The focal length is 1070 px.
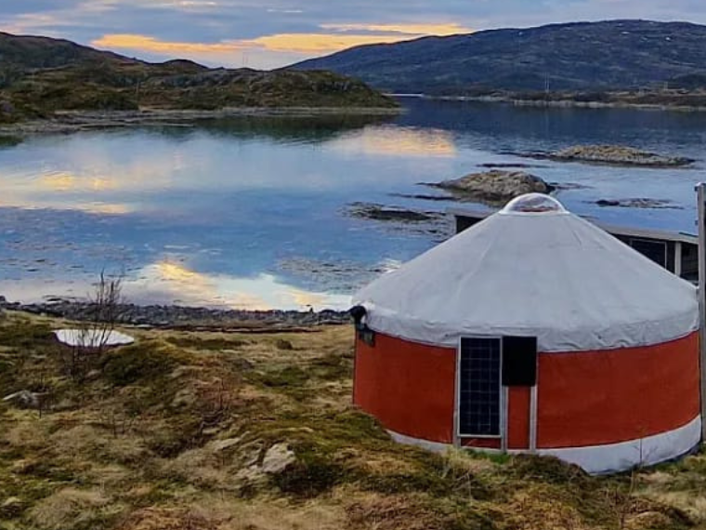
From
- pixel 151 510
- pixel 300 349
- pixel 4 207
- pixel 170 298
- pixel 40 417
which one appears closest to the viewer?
pixel 151 510

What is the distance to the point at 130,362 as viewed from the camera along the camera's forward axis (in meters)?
15.8

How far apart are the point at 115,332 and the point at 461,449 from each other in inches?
413

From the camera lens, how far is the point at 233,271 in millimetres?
36336

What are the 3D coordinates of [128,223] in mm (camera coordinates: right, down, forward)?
(-9637, -1769, 45848)

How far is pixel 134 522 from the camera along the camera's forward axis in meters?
9.17

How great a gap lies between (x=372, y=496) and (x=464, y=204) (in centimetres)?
4401

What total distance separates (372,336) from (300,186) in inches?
1869

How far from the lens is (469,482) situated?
35.2 feet

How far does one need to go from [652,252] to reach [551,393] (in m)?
11.5

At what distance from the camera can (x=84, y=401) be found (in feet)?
47.5

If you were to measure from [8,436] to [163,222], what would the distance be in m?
34.4

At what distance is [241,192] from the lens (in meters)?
57.9

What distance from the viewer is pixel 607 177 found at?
6666cm

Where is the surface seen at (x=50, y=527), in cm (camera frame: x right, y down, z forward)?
(-265, 230, 930)

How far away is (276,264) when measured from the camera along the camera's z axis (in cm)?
3786

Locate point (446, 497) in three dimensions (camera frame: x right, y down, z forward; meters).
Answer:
(0.87, 2.18, 10.00)

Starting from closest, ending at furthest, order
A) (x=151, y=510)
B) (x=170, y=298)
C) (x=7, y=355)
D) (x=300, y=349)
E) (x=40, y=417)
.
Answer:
(x=151, y=510), (x=40, y=417), (x=7, y=355), (x=300, y=349), (x=170, y=298)

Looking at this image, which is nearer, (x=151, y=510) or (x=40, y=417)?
(x=151, y=510)

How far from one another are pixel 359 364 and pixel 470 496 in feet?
15.3

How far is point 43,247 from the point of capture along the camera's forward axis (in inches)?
1565

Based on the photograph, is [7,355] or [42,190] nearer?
[7,355]

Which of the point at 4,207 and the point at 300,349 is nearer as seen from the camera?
the point at 300,349
